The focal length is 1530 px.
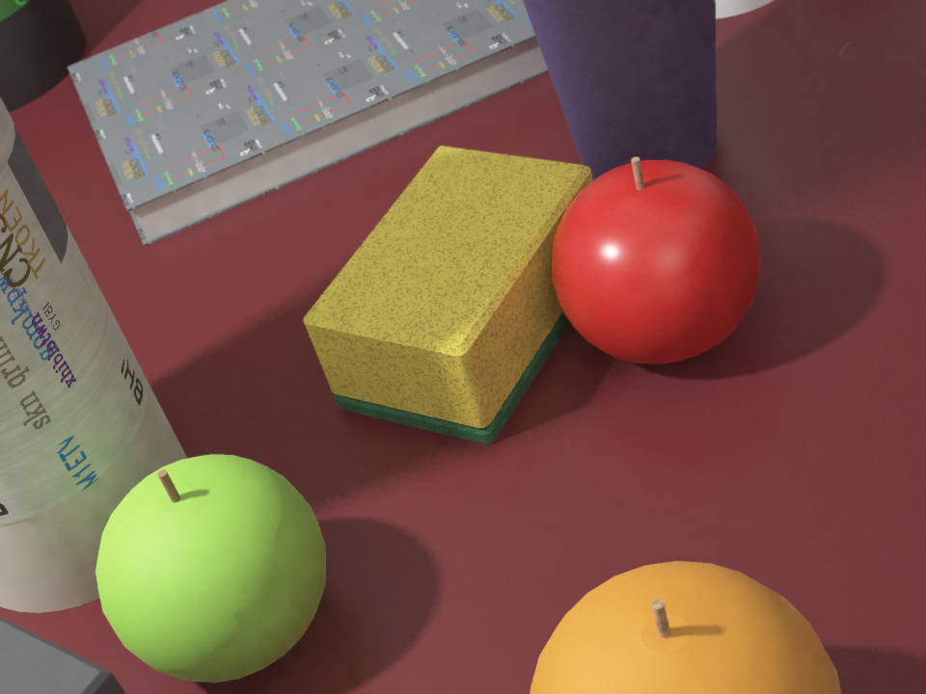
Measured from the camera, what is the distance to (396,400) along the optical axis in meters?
0.469

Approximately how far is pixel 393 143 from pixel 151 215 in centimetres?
9.6

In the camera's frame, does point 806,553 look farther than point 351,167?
No

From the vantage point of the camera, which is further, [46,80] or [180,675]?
[46,80]

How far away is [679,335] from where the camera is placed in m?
0.441

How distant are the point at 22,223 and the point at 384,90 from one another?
0.224 meters

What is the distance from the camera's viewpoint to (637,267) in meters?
0.432

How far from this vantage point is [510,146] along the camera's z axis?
1.879ft

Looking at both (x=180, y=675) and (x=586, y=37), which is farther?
(x=586, y=37)

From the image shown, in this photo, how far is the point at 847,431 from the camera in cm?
43.5

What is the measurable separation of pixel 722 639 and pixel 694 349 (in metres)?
0.144

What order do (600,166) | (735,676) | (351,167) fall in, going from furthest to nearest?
1. (351,167)
2. (600,166)
3. (735,676)

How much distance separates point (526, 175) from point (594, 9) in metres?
0.056

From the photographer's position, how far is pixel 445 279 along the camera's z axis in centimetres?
46.1

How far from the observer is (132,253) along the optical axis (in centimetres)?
57.9

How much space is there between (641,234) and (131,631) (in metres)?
0.177

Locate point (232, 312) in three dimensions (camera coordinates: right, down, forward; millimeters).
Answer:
(-81, -12, 539)

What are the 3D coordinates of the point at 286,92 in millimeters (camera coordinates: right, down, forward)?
(-69, -101, 603)

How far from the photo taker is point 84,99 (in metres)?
0.636

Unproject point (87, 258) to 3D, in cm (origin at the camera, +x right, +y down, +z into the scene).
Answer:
(-14.3, -3.4, 58.3)

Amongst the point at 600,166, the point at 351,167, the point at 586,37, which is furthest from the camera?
the point at 351,167

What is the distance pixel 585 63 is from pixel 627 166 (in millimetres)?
55

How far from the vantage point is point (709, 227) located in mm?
435
